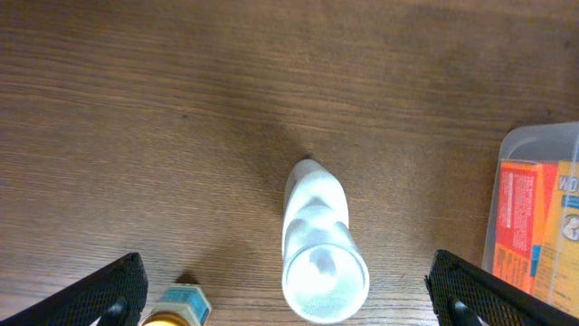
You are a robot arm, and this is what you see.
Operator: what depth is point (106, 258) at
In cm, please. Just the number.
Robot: 24.8
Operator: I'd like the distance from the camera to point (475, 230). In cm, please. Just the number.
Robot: 24.7
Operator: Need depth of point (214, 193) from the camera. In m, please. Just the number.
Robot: 0.245
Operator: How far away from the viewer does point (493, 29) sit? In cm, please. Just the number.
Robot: 23.5
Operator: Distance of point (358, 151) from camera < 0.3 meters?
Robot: yes
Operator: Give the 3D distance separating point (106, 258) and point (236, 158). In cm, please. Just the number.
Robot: 14.1
